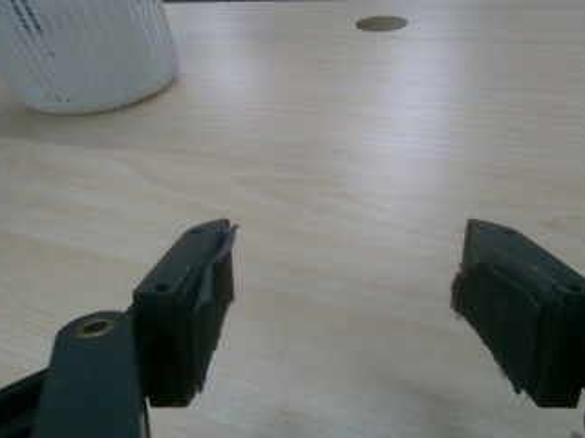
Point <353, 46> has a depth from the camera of 34 cm.
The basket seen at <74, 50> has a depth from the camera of 26 cm.
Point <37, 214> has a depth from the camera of 22 cm.
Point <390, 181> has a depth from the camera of 19 cm.
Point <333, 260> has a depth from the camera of 16 cm.
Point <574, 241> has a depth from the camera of 16 cm.
